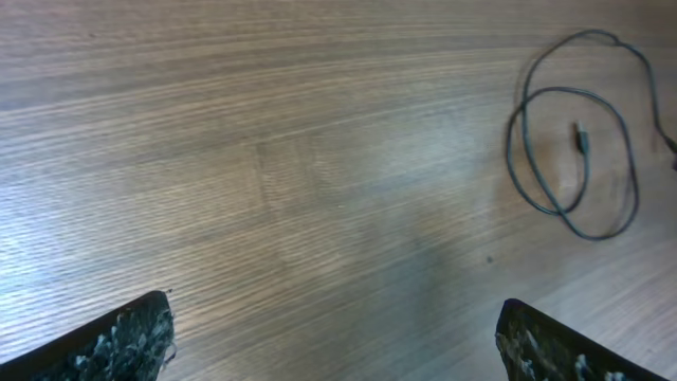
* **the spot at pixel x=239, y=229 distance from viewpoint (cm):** 21
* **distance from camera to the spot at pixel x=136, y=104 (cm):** 19
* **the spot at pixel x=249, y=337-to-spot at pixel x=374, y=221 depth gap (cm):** 4
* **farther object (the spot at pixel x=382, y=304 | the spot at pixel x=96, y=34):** spot at pixel x=382, y=304
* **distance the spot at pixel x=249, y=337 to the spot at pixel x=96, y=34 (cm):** 19
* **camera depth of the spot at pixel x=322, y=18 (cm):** 25
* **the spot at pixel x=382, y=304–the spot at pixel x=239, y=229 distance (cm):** 11
